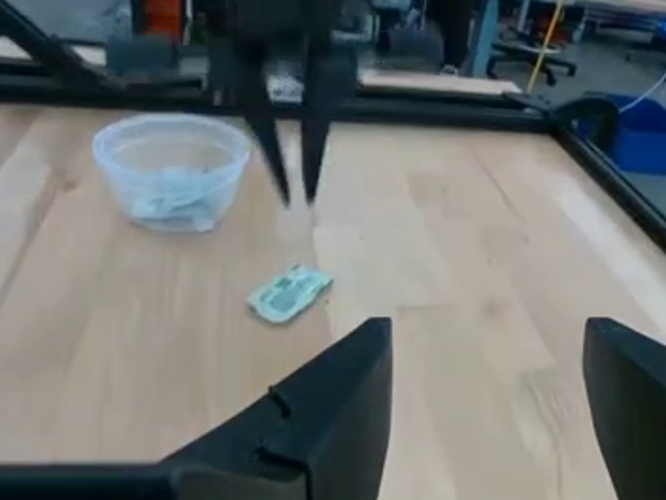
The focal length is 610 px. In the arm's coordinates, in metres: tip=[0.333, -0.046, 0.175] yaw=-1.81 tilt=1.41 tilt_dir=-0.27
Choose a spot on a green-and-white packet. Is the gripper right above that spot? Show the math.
Green-and-white packet: at (293, 291)
Spot straight below the gripper: below the picture
Gap right in the picture ~ -0.073 m
Gap up in the picture ~ 0.240 m
Picture right, in the arm's axes = (cos(yaw), sin(yaw)) = (cos(-1.81), sin(-1.81)) = (-0.237, -0.972)
Picture up, in the arm's axes = (-sin(yaw), cos(yaw)) = (0.972, -0.237)
Move = gap right * picture right + gap up * picture up = -0.073 * (-0.237, -0.972) + 0.240 * (0.972, -0.237) = (0.251, 0.014) m
Goal = tip + move = (0.333, -0.046) + (0.251, 0.014) = (0.584, -0.032) m
Distance to move = sqrt(0.251**2 + 0.014**2) = 0.251 m
Lined up (within 0.02 m)? 0.251 >= 0.02, so no
